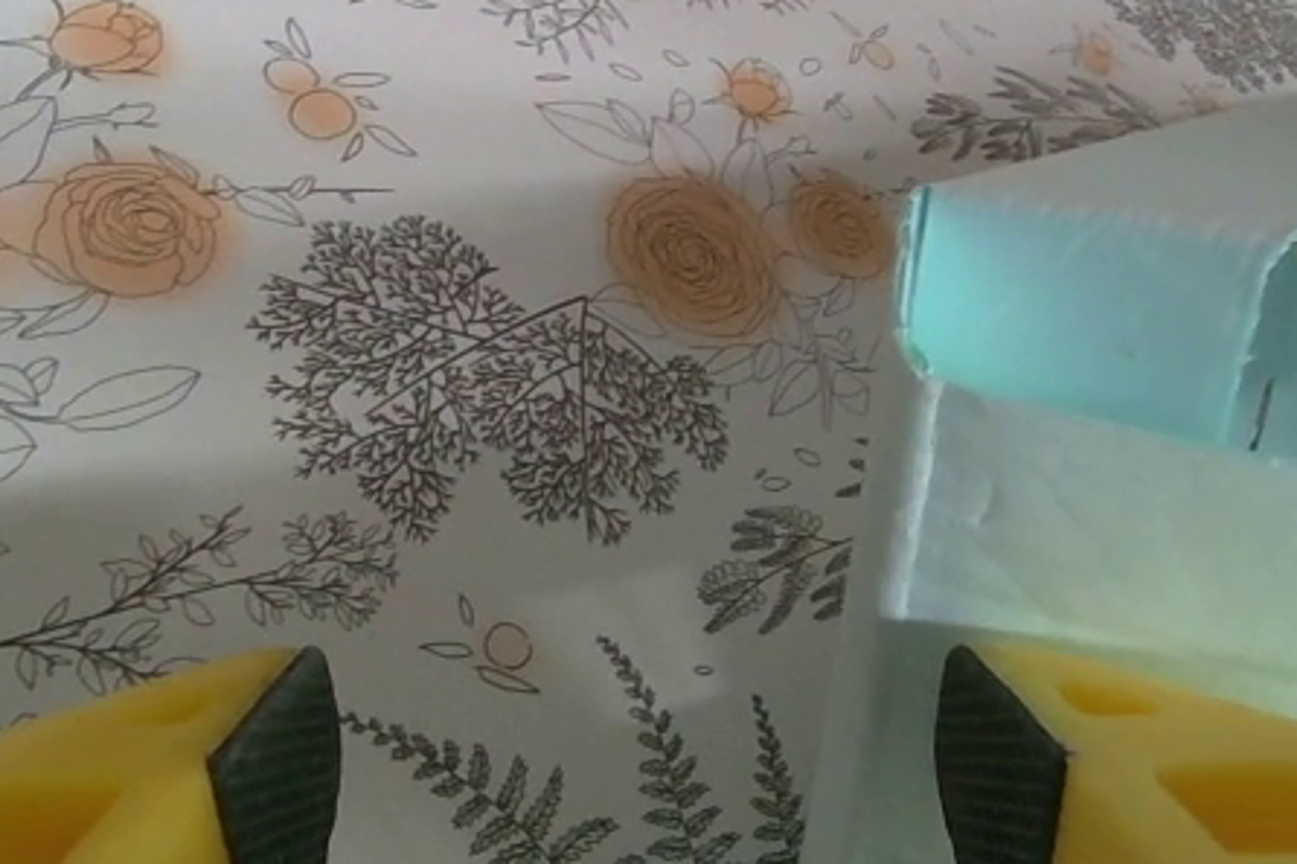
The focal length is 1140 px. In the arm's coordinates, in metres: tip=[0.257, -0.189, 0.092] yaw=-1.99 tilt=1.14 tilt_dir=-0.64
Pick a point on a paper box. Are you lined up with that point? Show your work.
Paper box: at (1205, 400)
Going straight down, the gripper lands at: (392, 857)
Error right in the image ≈ 0.048 m
Error up in the image ≈ 0.026 m
Image right, in the arm's axes = (cos(yaw), sin(yaw)) = (cos(-1.99), sin(-1.99)) = (-0.407, -0.913)
Image up, in the arm's axes = (-sin(yaw), cos(yaw)) = (0.913, -0.407)
Move = error right · image right + error up · image up = 0.048 · (-0.407, -0.913) + 0.026 · (0.913, -0.407) = (0.004, -0.054) m
New position = tip + move = (0.257, -0.189) + (0.004, -0.054) = (0.261, -0.243) m
Distance to move = √(0.004² + (-0.054)²) = 0.054 m
Lined up (within 0.02 m)? 0.054 ≥ 0.02, so no
